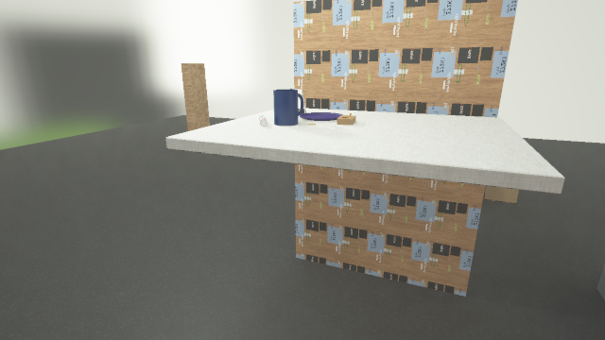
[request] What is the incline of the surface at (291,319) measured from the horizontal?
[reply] 0°
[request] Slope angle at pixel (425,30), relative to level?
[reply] 90°
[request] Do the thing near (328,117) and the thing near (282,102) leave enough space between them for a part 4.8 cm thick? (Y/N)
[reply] N
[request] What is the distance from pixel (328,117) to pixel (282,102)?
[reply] 21.1 cm
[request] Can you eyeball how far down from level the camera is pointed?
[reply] 18°
